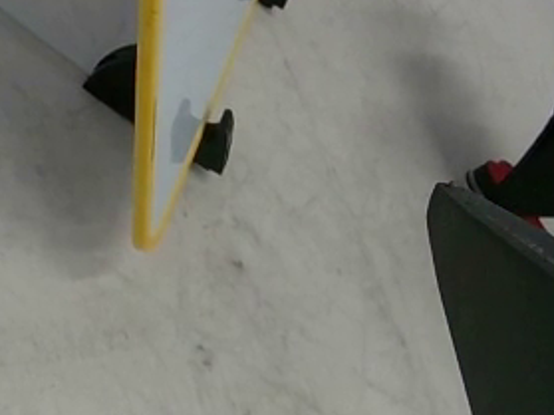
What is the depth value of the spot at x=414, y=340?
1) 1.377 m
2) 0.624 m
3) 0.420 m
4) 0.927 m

3

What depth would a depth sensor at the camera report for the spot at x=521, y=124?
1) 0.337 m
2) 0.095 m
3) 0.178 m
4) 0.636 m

4

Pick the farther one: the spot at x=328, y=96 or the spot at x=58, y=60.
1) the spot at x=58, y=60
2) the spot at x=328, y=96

2

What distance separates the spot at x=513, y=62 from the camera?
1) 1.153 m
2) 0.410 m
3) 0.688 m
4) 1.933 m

3

